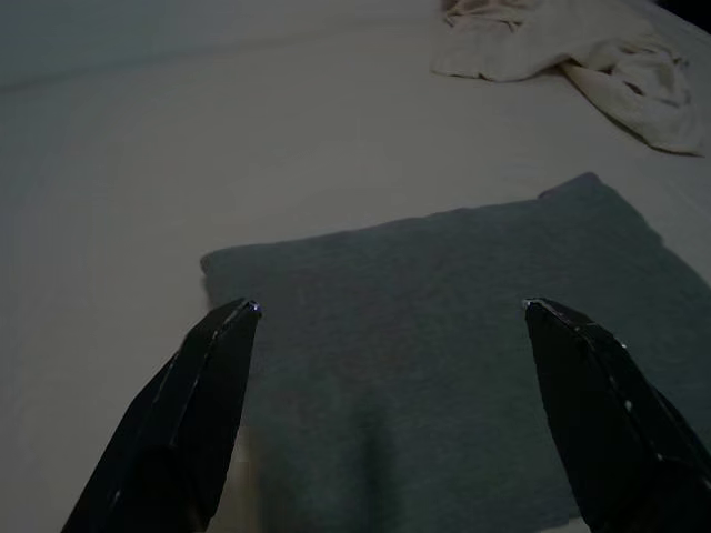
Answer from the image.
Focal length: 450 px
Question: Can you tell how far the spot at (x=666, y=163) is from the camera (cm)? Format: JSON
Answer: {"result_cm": 62.4}

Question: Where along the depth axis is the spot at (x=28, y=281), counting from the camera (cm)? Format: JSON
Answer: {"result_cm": 43.2}

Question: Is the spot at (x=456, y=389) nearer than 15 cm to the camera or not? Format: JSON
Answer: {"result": false}

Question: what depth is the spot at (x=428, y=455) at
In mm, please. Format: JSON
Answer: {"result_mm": 223}

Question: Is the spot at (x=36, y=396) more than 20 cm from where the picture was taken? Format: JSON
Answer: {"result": true}

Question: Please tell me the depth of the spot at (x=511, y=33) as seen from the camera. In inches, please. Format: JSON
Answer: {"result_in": 32.0}

